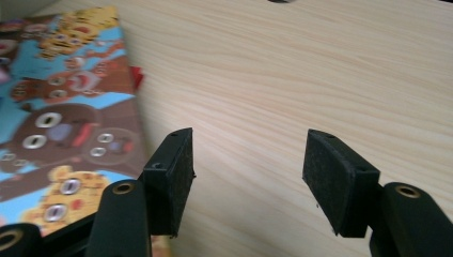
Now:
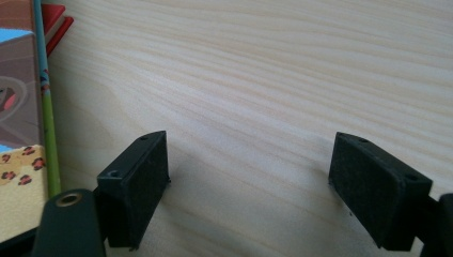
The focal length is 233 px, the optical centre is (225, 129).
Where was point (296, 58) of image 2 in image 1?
[314, 115]
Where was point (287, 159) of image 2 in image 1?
[307, 194]
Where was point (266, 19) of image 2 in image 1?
[290, 82]
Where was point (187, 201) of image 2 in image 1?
[236, 221]
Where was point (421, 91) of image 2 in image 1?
[409, 147]
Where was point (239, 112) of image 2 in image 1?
[272, 157]
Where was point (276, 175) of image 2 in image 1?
[299, 205]
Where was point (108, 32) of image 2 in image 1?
[171, 88]
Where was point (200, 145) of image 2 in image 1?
[244, 180]
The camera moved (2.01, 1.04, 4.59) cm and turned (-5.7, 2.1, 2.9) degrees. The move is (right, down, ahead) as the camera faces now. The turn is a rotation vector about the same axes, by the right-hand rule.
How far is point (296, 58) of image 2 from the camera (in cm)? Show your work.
Same point in image 1: (314, 115)
Lens distortion: small
Corrected for the turn = (314, 115) rotated by (5.7, -2.1, -2.9) degrees = (304, 88)
Parallax in y = 88 - 58 = 30 px
Pixels from centre = 88 - 129 = -41 px
Depth = (focal length * move down - pixels from centre * move ahead) / parallax = (233 * 1.04 - (-41) * 4.59) / 30 = (242.32 - (-188.19)) / 30 = 430.51 / 30 = 14.4 cm
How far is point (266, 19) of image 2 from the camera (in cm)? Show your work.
Same point in image 1: (290, 82)
Lens distortion: small
Corrected for the turn = (290, 82) rotated by (5.7, -2.1, -2.9) degrees = (279, 55)
Parallax in y = 55 - 19 = 36 px
Pixels from centre = 55 - 129 = -74 px
Depth = (focal length * move down - pixels from centre * move ahead) / parallax = (233 * 1.04 - (-74) * 4.59) / 36 = (242.32 - (-339.66)) / 36 = 581.98 / 36 = 16.2 cm
